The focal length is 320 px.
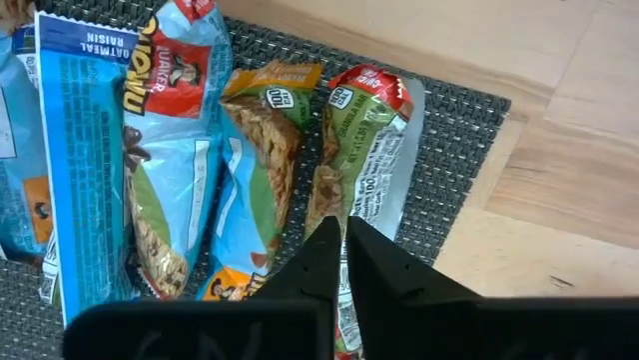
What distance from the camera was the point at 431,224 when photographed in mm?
146

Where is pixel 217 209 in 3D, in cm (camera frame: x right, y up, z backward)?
(-4.2, -1.4, -13.7)

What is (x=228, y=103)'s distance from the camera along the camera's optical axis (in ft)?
0.34

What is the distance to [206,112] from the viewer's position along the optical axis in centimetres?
11.7

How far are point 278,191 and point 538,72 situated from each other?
10.8 centimetres

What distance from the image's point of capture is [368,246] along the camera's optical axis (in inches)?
3.22

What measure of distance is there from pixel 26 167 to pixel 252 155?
0.282ft

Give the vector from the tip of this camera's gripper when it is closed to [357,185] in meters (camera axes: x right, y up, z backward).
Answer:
(0.004, 0.015, -0.008)

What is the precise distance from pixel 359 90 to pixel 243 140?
0.04 m

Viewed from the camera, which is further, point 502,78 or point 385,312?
point 502,78

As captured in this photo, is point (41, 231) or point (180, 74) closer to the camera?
point (180, 74)

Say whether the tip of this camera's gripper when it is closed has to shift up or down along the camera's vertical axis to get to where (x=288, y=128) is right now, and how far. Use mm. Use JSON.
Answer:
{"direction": "up", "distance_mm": 35}

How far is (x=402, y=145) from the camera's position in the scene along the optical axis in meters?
0.12

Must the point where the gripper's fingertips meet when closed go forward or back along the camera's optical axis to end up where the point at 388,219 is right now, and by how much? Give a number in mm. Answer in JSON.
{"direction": "forward", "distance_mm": 24}

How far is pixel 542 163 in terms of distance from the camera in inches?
5.27

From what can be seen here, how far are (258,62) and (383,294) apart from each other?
9.7 cm

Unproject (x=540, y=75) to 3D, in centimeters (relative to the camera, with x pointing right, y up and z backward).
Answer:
(8.5, 3.8, -12.2)

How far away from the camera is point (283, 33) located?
0.12 meters

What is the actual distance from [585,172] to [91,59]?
0.647 feet

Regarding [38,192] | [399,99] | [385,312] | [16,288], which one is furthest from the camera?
[16,288]

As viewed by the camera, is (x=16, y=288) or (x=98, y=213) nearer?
(x=98, y=213)

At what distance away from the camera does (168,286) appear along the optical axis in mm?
128

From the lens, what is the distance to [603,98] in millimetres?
123

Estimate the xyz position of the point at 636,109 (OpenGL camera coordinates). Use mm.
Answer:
(123, 26, -124)

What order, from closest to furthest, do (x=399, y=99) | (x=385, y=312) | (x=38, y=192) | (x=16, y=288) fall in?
(x=385, y=312) → (x=399, y=99) → (x=38, y=192) → (x=16, y=288)

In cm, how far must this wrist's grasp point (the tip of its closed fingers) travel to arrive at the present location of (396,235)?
4.4
